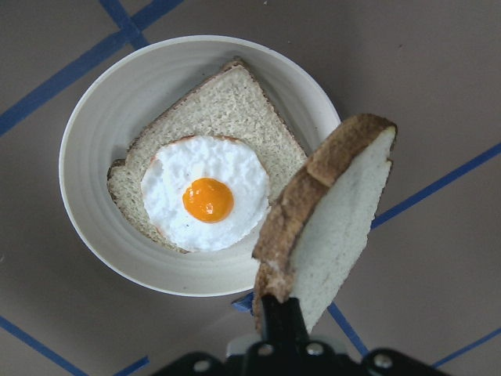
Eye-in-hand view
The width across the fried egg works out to 4 in.
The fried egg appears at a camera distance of 10 in.
